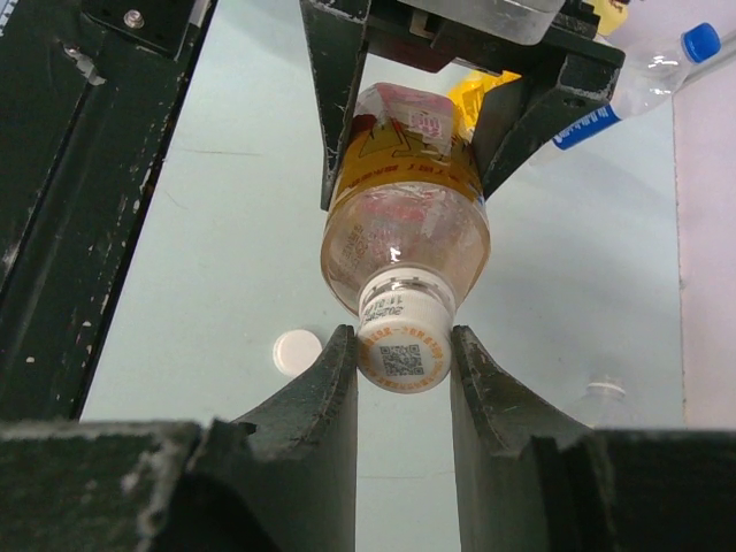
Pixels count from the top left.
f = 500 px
Input: From the camera, how far is the white cap seen at [405, 351]? Report lengths in meters.
Output: 0.134 m
Input: Looking at this photo, what's the depth of the bottle seen at [406, 230]? Report lengths in meters.
Output: 0.164 m
Input: Guess how far the point at [567, 54] is from the lens. Report lengths in meters.
Output: 0.157 m
Input: Please report the distance between the lens and the point at [685, 382]. Report lengths in meters.
Output: 0.675 m
Input: What depth would a depth sensor at the camera report for the point at [612, 293]? Report lengths in meters.
Output: 0.631 m
